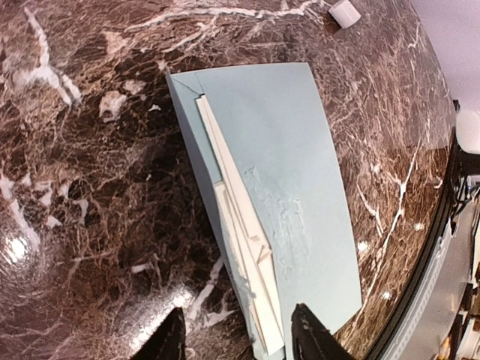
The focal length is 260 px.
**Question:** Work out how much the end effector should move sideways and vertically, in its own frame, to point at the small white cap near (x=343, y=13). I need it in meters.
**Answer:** right 0.099 m, then up 0.153 m

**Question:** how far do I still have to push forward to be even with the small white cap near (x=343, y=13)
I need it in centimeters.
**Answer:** 17.4 cm

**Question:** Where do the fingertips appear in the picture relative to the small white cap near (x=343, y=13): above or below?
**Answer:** below

